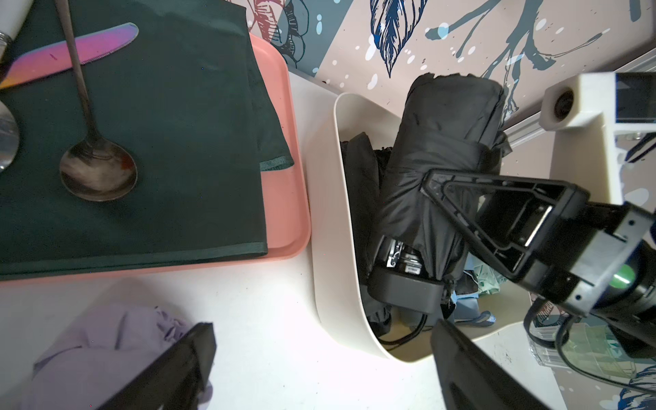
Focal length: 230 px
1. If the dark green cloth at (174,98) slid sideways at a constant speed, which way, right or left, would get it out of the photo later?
Right
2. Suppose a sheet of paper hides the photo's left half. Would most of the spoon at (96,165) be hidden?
Yes
